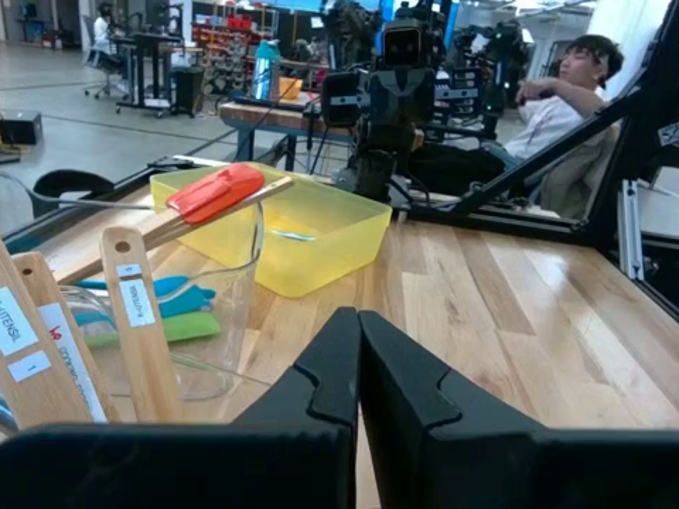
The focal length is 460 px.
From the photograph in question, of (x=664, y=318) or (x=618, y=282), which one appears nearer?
(x=664, y=318)

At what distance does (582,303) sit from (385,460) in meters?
0.573

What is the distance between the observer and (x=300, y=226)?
2.209ft

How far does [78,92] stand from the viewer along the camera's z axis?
174.97 inches

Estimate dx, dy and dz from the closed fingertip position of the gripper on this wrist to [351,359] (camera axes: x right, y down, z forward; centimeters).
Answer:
(-0.2, -0.2, -3.1)

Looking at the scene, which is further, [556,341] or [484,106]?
[484,106]

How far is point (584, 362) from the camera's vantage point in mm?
452

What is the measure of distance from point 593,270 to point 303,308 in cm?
45.9

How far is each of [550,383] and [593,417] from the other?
4.3 cm

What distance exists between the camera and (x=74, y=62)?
4.759 metres

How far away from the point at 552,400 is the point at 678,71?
21.51 inches

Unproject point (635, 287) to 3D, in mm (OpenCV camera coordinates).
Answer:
(406, 46, 647)

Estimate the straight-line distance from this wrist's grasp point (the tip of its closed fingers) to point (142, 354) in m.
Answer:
0.156

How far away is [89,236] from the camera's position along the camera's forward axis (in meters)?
0.557

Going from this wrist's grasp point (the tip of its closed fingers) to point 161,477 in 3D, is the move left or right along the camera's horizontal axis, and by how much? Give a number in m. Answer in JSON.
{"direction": "left", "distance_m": 0.018}

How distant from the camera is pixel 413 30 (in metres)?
0.542

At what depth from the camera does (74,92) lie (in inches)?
173.67

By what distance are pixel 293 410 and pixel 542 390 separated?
0.398 m

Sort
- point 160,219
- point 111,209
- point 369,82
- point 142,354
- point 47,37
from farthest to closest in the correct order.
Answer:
point 47,37
point 111,209
point 369,82
point 160,219
point 142,354

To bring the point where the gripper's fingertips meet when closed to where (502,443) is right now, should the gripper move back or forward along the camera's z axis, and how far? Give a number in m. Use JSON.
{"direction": "back", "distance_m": 0.068}

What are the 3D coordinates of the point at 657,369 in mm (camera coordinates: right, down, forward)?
(308, 112, 457)

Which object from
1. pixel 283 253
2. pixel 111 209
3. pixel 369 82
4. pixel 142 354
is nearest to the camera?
pixel 142 354

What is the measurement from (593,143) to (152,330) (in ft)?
2.624

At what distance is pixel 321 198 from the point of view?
65.2 centimetres

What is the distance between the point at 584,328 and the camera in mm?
517

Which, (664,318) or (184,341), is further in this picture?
(664,318)

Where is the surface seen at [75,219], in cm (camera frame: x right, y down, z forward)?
(-35.3, -4.6, 59.0)
